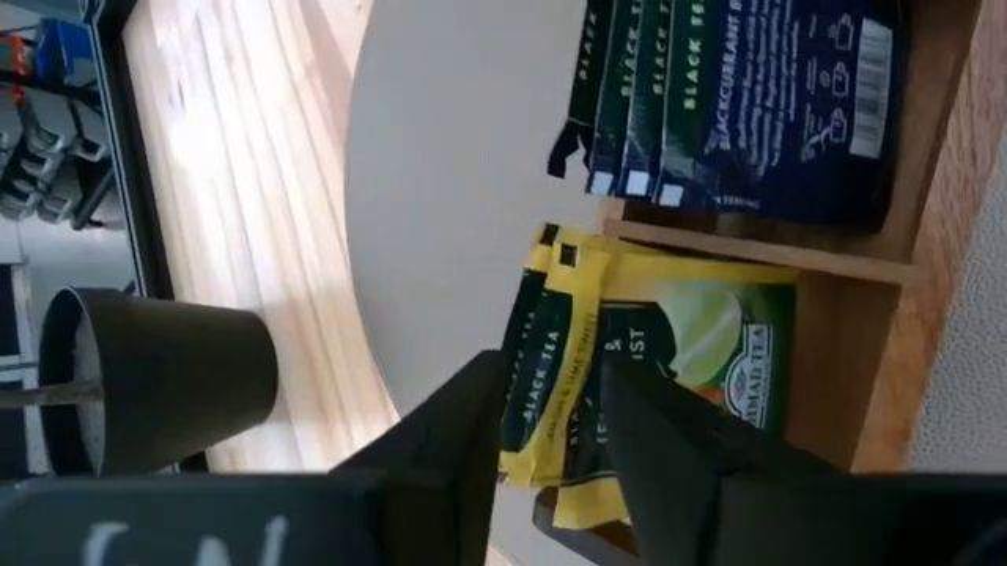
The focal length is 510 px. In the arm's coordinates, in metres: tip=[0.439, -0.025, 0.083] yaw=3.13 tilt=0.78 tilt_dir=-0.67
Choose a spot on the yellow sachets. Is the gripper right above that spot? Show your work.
Yellow sachets: at (642, 327)
Spot straight below the gripper: (577, 373)
Gap right in the image ≈ 0.011 m
Gap up in the image ≈ 0.010 m
Image right, in the arm's axes = (cos(yaw), sin(yaw)) = (cos(3.13), sin(3.13)) = (-1.000, 0.012)
Image up, in the arm's axes = (-sin(yaw), cos(yaw)) = (-0.012, -1.000)
Move = gap right · image right + gap up · image up = 0.011 · (-1.000, 0.012) + 0.010 · (-0.012, -1.000) = (-0.011, -0.010) m
New position = tip + move = (0.439, -0.025) + (-0.011, -0.010) = (0.428, -0.035) m
Length of the move = √((-0.011)² + (-0.010)²) = 0.015 m
Lined up (within 0.02 m)? 0.015 < 0.02, so yes
